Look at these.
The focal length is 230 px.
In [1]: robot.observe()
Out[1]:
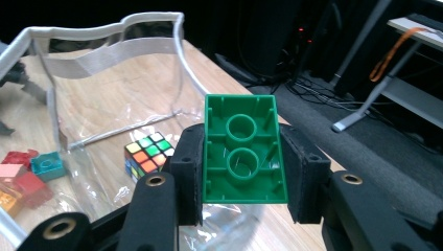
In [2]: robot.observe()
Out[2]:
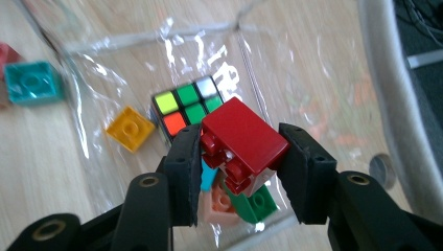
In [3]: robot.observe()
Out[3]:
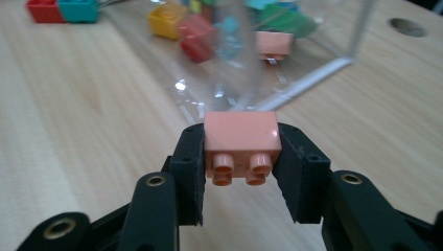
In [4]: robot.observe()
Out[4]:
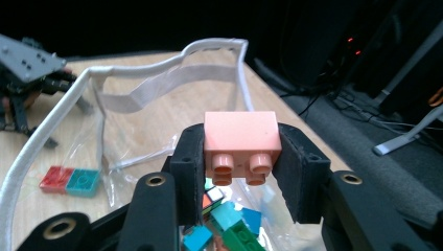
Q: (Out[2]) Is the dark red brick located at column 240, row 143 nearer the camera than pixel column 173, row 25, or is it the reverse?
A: The dark red brick located at column 240, row 143.
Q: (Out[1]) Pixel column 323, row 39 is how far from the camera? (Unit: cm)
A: Around 197.2cm.
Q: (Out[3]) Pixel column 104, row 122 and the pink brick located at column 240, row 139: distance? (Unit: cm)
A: Around 13.9cm.
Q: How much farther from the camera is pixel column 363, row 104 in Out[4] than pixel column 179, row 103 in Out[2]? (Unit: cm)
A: 169.2cm.
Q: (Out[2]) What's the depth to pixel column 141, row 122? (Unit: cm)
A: Around 21.0cm.
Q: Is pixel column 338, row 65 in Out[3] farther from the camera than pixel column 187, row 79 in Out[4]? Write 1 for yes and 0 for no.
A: 0
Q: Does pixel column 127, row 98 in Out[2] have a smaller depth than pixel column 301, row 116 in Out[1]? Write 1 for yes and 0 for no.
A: 1
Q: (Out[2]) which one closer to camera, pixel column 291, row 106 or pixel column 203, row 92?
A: Pixel column 203, row 92.
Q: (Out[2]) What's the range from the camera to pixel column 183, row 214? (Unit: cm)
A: Around 7.0cm.
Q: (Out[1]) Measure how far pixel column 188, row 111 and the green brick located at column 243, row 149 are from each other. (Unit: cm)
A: Around 38.0cm.
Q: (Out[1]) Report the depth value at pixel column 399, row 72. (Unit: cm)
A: Around 162.4cm.
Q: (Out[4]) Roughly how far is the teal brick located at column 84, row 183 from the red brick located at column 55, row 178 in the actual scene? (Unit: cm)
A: Around 3.8cm.
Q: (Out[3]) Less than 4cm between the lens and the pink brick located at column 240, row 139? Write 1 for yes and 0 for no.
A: 0
